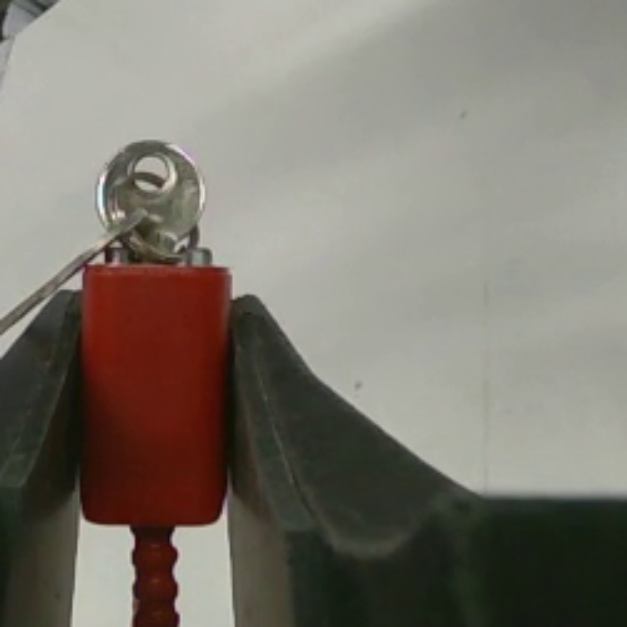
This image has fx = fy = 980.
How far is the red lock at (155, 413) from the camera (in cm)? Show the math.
Physical size: about 3.1 cm
Edges: (154, 526), (157, 266)
Size in pixels = sqrt((157 - 154)^2 + (526 - 266)^2) = 260 px
Depth = focal length * physical size / size in pixels = 980 * 3.1 / 260 = 11.7 cm
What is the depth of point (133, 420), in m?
0.11
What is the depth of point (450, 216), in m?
0.36
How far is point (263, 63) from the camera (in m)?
0.50
